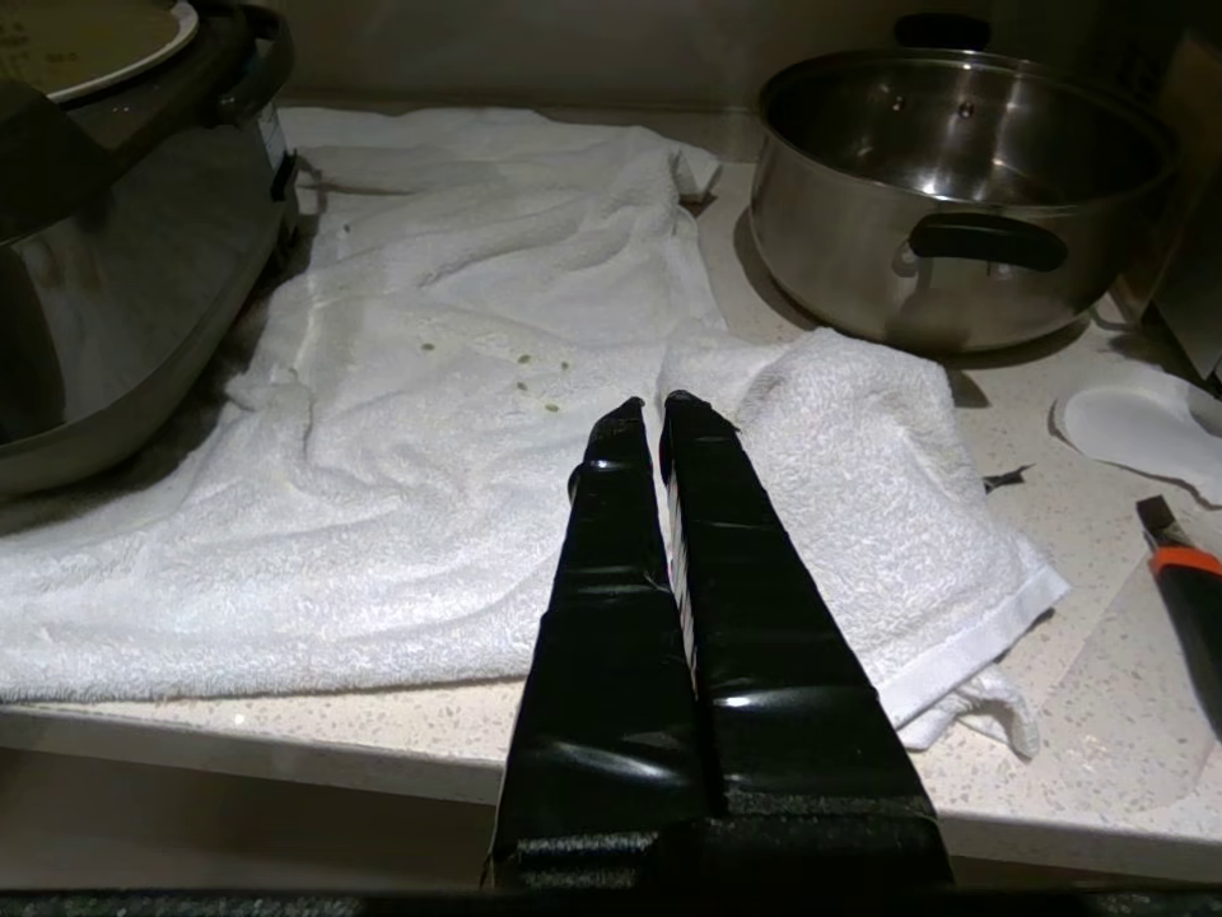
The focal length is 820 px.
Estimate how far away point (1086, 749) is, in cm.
32.3
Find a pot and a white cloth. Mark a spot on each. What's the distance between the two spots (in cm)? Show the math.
Pot: pixel (974, 256), depth ≈ 40.4 cm
White cloth: pixel (312, 552), depth ≈ 39.1 cm
Offset across the image ≈ 35.6 cm
Depth offset = 40.4 - 39.1 = 1.3 cm
Distance = √(offset across the image² + depth offset²) = √(35.6² + 1.3²) = 35.6 cm
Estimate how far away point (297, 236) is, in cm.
57.9
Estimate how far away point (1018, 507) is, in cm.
42.6
